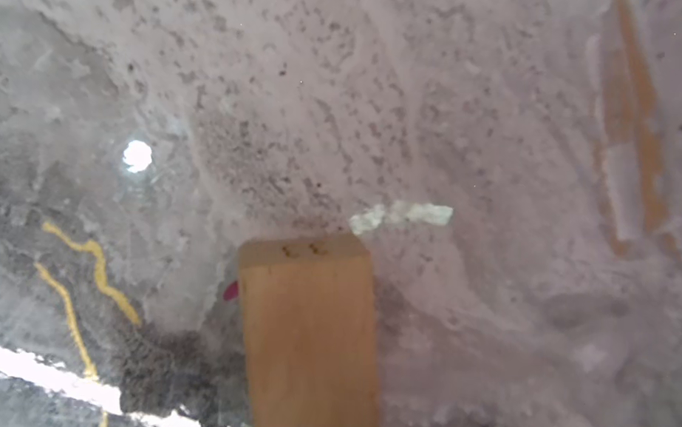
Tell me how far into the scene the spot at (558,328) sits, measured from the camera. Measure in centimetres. 12.0 centimetres
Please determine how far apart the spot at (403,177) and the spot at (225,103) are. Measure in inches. 1.5 inches
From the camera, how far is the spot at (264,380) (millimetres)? 95 millimetres
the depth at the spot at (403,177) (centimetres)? 10.6 centimetres
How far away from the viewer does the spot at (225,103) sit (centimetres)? 9.6 centimetres
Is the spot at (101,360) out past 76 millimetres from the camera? yes
